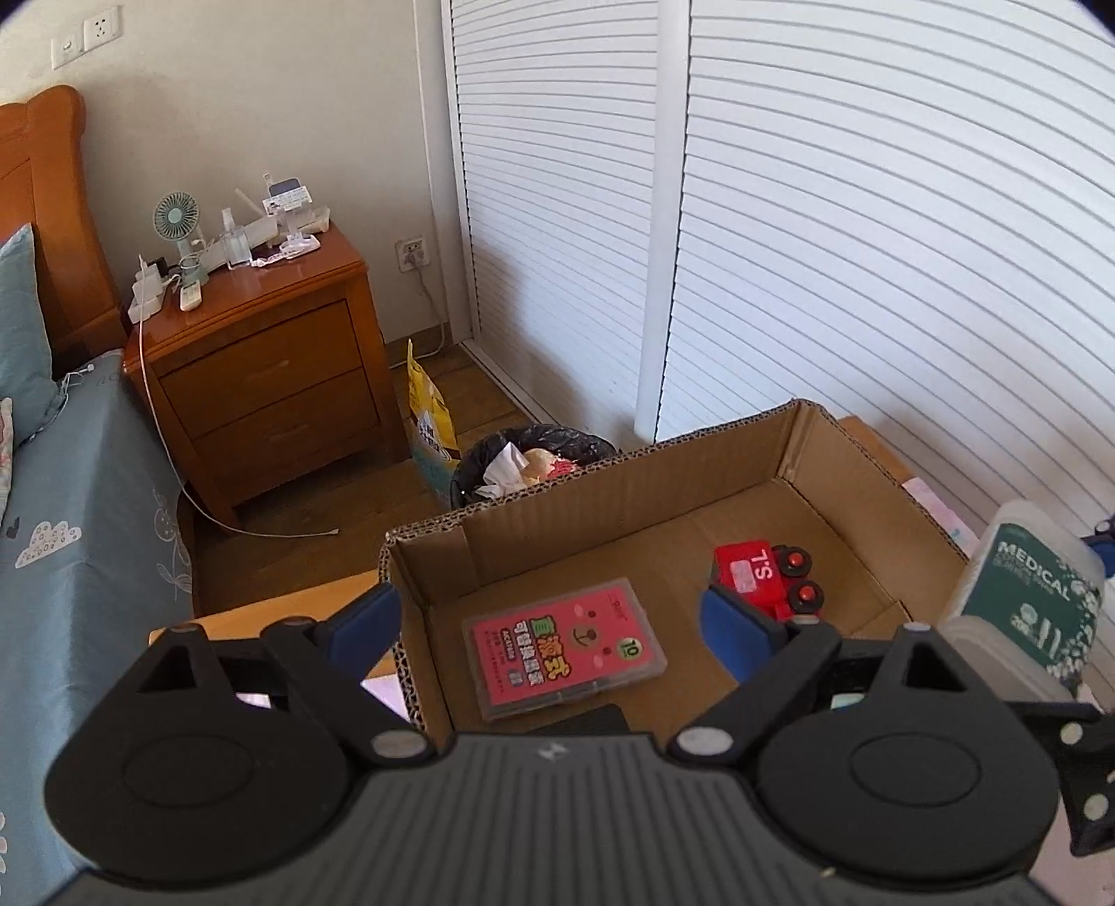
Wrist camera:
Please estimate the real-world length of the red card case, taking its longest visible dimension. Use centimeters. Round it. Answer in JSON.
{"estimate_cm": 9}
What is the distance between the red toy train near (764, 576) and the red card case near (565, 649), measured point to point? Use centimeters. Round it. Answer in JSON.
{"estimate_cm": 10}
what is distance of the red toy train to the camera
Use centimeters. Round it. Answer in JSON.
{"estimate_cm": 23}
